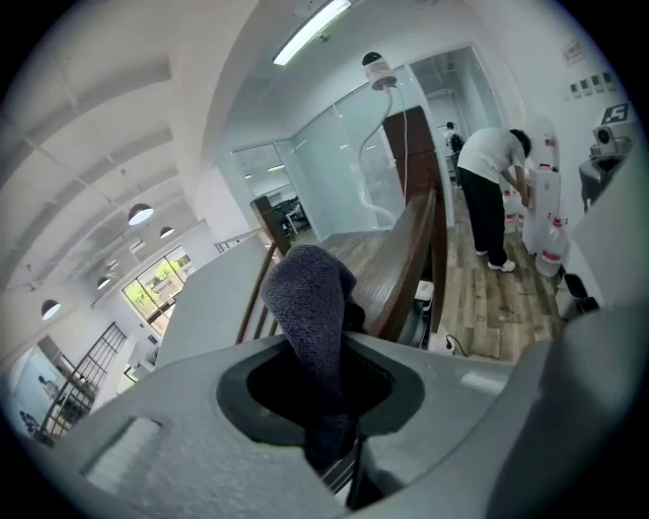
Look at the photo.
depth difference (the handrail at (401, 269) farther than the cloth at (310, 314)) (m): 0.079
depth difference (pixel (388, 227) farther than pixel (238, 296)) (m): 1.294
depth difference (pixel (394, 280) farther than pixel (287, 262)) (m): 0.056
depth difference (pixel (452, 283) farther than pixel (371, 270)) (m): 0.990
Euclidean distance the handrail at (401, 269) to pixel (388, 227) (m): 2.782
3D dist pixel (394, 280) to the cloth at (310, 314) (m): 0.105
